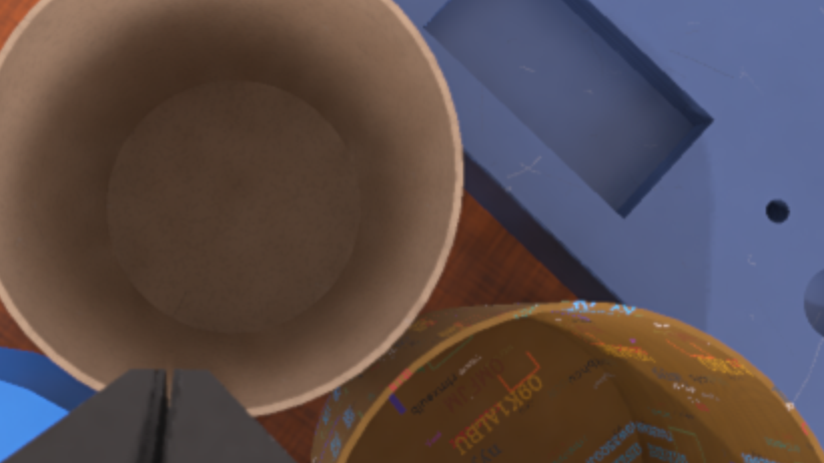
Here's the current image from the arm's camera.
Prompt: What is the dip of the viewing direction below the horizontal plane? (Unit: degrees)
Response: 81

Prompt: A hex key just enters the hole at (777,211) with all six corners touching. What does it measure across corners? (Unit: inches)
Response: 0.2

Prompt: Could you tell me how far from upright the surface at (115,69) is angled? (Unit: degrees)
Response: 2

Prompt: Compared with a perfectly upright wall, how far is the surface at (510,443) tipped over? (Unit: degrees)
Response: 90

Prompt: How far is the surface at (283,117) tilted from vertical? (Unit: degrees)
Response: 90

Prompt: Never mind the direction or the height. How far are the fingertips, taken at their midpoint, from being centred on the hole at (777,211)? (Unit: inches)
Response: 5.3

